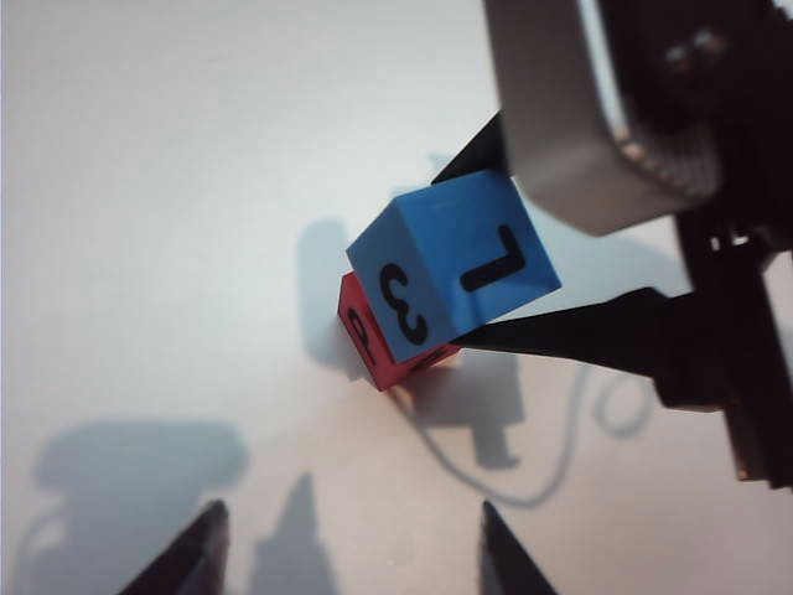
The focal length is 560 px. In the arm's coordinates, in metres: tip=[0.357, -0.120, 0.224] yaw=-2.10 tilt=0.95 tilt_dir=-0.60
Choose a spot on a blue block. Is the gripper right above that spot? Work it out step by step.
Blue block: pixel (452, 254)
Going straight down, the gripper lands at: (339, 551)
Error right in the image ≈ 0.031 m
Error up in the image ≈ 0.090 m
Image right, in the arm's axes = (cos(yaw), sin(yaw)) = (cos(-2.10), sin(-2.10)) = (-0.505, -0.863)
Image up, in the arm's axes = (-sin(yaw), cos(yaw)) = (0.863, -0.505)
Move = error right × image right + error up × image up = 0.031 × (-0.505, -0.863) + 0.090 × (0.863, -0.505) = (0.062, -0.072) m
New position = tip + move = (0.357, -0.120) + (0.062, -0.072) = (0.419, -0.192) m
Length of the move = √(0.062² + (-0.072)²) = 0.095 m
Lined up (within 0.02 m)? 0.095 ≥ 0.02, so no
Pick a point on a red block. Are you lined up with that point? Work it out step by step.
Red block: pixel (356, 315)
Going straight down, the gripper lands at: (339, 551)
Error right in the image ≈ 0.001 m
Error up in the image ≈ 0.104 m
Image right, in the arm's axes = (cos(yaw), sin(yaw)) = (cos(-2.10), sin(-2.10)) = (-0.505, -0.863)
Image up, in the arm's axes = (-sin(yaw), cos(yaw)) = (0.863, -0.505)
Move = error right × image right + error up × image up = 0.001 × (-0.505, -0.863) + 0.104 × (0.863, -0.505) = (0.089, -0.053) m
New position = tip + move = (0.357, -0.120) + (0.089, -0.053) = (0.446, -0.173) m
Length of the move = √(0.089² + (-0.053)²) = 0.104 m
Lined up (within 0.02 m)? 0.104 ≥ 0.02, so no
